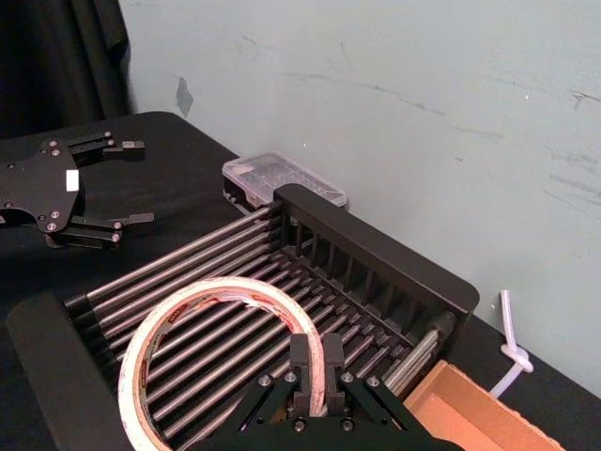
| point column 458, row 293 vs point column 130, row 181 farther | point column 130, row 181 |
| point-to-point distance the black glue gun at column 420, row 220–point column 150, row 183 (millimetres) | Not found |
